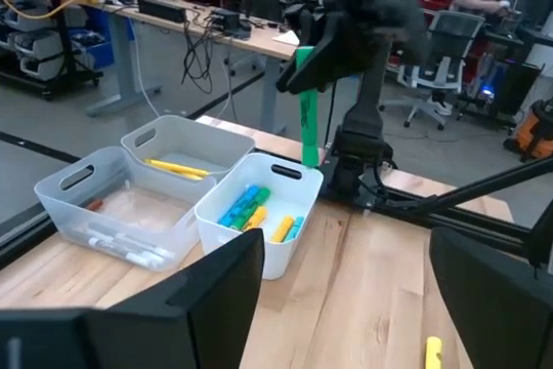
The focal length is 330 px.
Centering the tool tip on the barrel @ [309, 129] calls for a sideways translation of 20 mm to the left.
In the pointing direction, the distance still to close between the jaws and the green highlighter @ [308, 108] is 213 mm.
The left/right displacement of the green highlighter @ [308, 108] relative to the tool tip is 21 mm to the left.
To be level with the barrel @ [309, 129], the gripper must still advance 209 mm.
